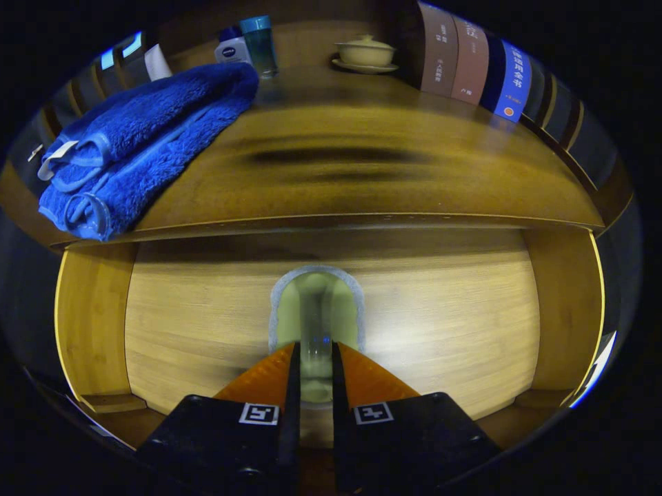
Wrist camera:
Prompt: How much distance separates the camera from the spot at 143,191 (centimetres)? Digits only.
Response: 7.6

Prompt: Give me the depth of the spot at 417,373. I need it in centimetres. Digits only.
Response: 15.8

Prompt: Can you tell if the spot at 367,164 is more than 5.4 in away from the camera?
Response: No.

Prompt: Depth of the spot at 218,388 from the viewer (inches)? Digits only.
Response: 5.9

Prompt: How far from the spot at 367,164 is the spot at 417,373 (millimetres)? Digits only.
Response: 188

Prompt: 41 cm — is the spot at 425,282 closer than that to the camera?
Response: Yes.

